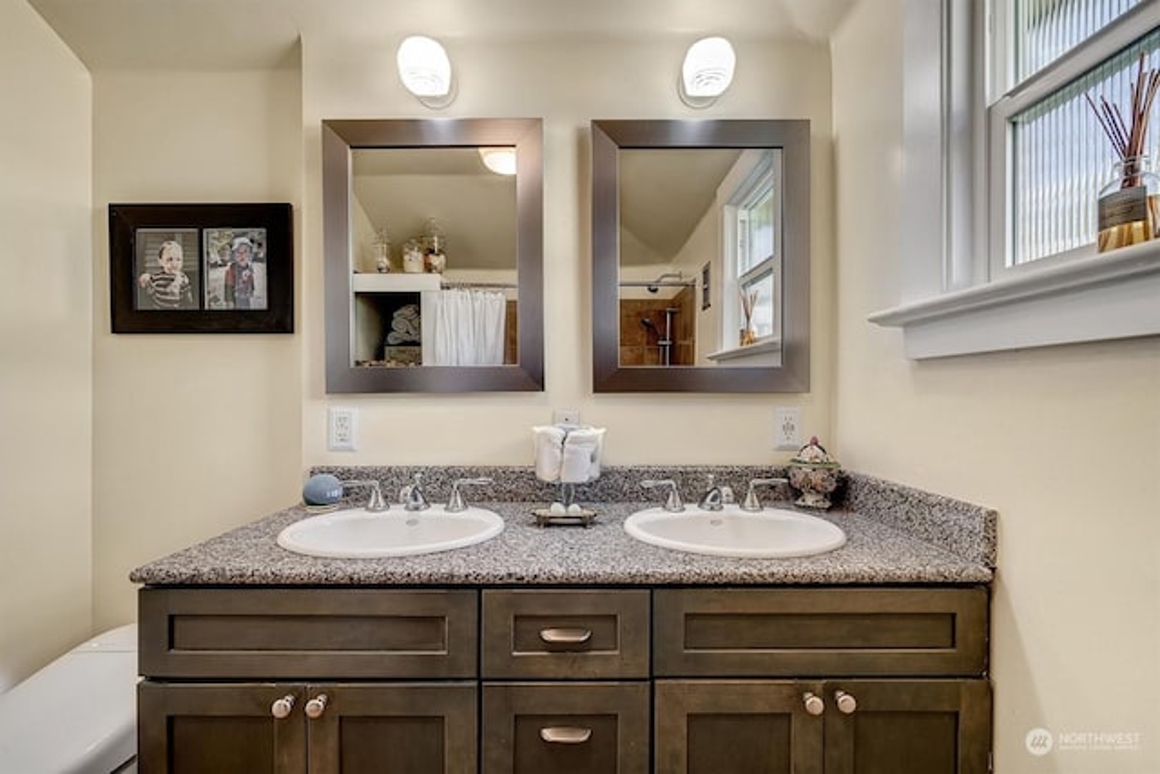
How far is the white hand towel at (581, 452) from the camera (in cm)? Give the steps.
Opposite edges: (581, 428), (581, 483)
Actual span ≈ 14.3 cm
Apparent span = 483 - 428 = 55 px
Focal length ≈ 510 px
Distance = focal length * actual span / apparent span = 510 * 14.3 / 55 = 132.6 cm
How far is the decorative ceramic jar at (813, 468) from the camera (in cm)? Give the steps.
Opposite edges: (813, 435), (812, 509)
Actual span ≈ 19.5 cm
Apparent span = sqrt((813 - 812)^2 + (509 - 435)^2) = 74 px
Distance = focal length * actual span / apparent span = 510 * 19.5 / 74 = 134.4 cm
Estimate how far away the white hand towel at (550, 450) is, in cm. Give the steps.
Opposite edges: (550, 424), (550, 483)
Actual span ≈ 15.0 cm
Apparent span = 483 - 424 = 59 px
Distance = focal length * actual span / apparent span = 510 * 15.0 / 59 = 129.7 cm
